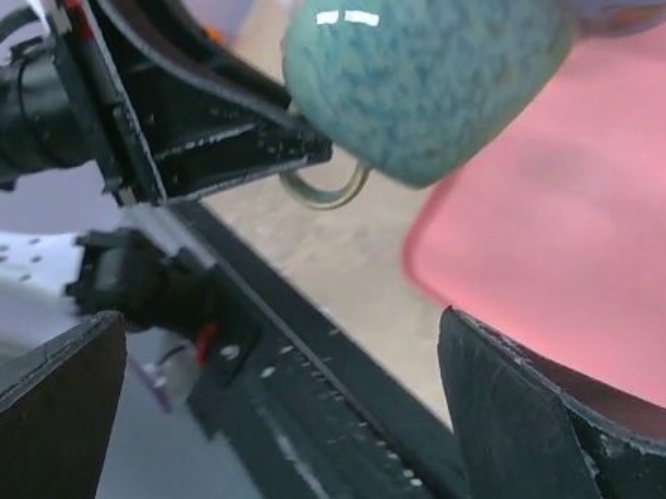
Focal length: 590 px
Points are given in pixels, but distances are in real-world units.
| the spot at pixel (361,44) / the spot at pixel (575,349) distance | 0.237m |
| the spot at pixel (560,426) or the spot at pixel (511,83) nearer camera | the spot at pixel (560,426) |
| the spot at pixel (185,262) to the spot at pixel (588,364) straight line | 0.451m |
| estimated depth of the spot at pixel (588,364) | 0.347m |
